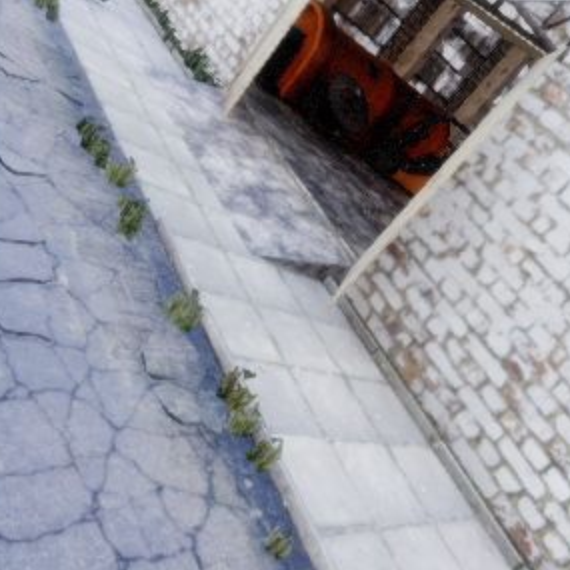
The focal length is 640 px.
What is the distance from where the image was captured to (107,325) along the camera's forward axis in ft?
18.5

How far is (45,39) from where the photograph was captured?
9919 mm

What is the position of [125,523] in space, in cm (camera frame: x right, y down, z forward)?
(-103, 155, 421)

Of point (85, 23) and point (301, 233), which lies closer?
point (301, 233)

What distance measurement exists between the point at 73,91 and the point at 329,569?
7.10m

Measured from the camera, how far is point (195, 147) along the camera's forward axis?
10.5 m

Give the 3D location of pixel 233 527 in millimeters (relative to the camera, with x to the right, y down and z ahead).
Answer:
(-377, 1801, 4779)

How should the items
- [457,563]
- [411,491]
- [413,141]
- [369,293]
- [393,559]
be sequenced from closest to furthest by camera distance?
[393,559], [457,563], [411,491], [369,293], [413,141]

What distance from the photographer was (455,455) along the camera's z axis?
8.15 meters

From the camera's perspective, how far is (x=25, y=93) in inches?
317

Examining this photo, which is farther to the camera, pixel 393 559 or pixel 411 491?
pixel 411 491

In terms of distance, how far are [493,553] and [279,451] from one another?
3131 millimetres

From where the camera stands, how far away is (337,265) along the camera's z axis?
9.75 metres

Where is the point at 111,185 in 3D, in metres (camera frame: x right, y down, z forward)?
(-2.05, -1.18, 7.68)

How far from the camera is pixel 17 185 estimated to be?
6393 millimetres

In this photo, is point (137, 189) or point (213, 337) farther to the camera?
point (137, 189)

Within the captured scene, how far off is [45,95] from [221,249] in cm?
302

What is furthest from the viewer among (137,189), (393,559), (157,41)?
(157,41)

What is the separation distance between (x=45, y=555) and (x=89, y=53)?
9.06m

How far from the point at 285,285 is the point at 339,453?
291 centimetres

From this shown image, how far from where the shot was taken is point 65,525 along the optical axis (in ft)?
12.9

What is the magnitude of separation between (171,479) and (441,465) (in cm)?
409

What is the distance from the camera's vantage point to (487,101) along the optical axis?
81.8ft
